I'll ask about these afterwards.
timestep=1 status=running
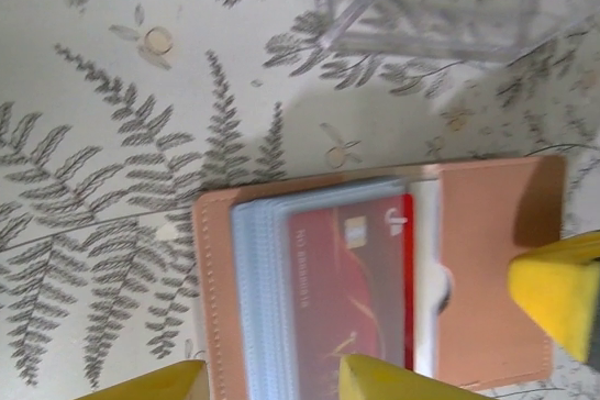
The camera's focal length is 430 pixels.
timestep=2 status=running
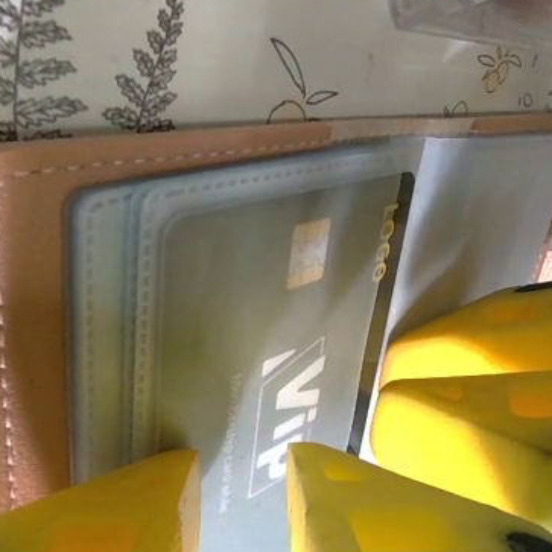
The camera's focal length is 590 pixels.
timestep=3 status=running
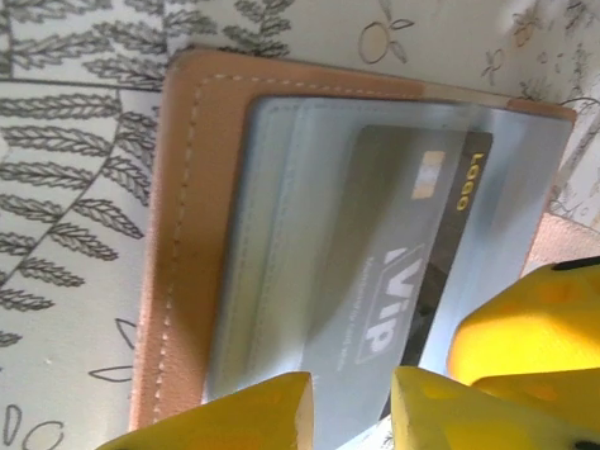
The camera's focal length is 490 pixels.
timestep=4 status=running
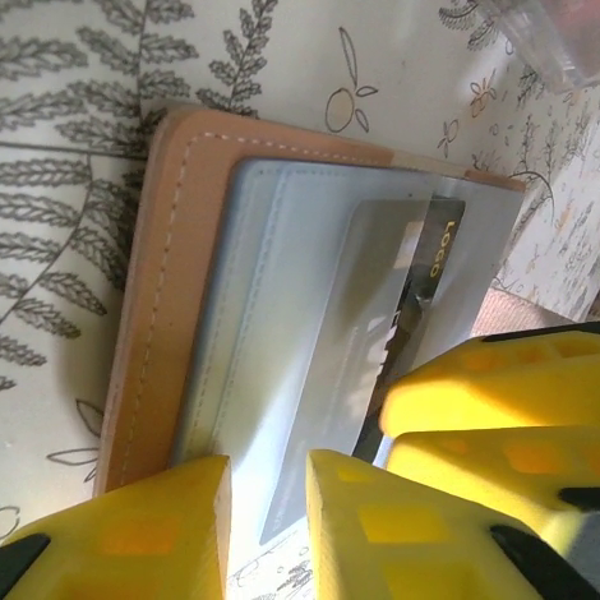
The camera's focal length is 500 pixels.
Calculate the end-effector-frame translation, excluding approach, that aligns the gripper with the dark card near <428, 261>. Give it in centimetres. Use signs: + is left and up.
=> (-4.2, 2.3)
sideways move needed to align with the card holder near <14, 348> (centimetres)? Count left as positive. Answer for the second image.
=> 2.8
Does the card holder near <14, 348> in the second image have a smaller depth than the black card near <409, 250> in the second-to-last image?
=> yep
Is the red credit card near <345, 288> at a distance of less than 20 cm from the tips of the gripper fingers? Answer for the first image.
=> yep
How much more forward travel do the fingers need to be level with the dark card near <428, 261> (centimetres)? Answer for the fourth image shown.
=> 5.0
